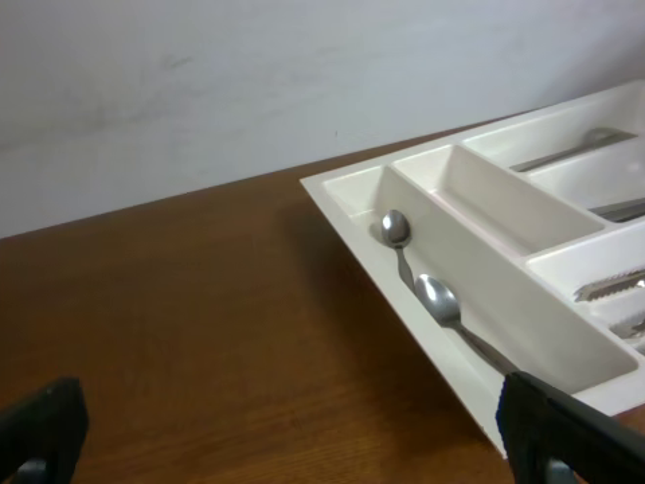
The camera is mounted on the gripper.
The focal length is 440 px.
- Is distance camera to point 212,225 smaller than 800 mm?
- Yes
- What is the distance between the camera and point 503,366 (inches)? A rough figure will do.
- 12 in
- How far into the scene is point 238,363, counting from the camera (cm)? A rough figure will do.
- 33 cm
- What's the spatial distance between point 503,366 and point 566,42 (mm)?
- 528 mm
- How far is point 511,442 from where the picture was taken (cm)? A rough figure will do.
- 9 cm
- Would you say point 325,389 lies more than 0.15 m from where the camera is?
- Yes
